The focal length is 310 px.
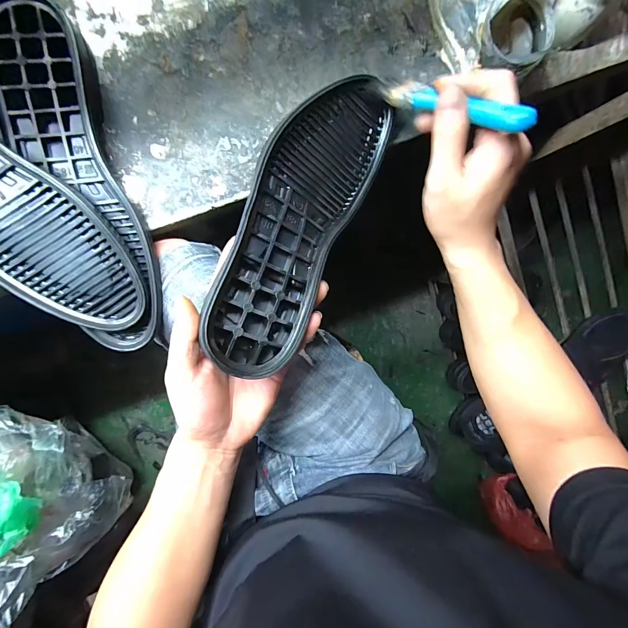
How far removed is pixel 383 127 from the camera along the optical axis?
32.5 centimetres

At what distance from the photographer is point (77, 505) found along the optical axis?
0.631 meters

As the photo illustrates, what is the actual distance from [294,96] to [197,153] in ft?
0.378

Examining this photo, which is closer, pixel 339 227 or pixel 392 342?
pixel 339 227

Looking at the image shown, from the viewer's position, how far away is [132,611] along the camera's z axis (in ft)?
0.895

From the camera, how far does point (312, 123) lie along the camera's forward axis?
0.960 feet

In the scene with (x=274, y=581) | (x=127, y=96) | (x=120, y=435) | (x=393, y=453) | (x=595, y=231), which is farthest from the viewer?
(x=120, y=435)

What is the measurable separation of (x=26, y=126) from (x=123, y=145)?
76 mm

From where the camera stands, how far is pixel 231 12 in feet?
1.008

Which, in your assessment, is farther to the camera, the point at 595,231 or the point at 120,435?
the point at 120,435

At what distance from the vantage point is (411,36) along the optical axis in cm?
32.8

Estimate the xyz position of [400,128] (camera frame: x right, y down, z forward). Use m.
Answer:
(0.092, -0.197, 0.332)

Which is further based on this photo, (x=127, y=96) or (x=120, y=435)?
(x=120, y=435)

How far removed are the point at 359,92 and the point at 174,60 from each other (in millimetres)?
183

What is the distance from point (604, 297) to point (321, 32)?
2.438 ft

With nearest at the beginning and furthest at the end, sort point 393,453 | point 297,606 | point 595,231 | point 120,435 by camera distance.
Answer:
point 297,606, point 393,453, point 595,231, point 120,435

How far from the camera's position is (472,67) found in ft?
1.039

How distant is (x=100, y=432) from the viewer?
101.0cm

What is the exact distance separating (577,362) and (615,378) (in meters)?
0.114

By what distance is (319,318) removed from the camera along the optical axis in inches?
10.69

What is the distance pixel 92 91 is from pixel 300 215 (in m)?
0.235

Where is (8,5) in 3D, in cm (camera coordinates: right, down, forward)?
(-25.7, -26.0, 26.4)

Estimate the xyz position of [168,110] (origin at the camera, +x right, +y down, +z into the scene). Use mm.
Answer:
(-143, -200, 306)
